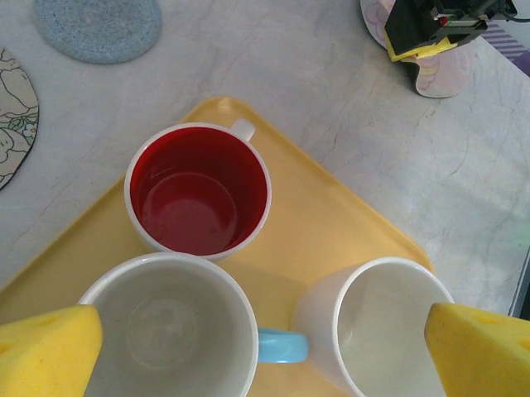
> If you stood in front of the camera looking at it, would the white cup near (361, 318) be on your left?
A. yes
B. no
A
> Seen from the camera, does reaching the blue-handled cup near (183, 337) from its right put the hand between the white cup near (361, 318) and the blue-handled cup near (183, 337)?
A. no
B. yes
B
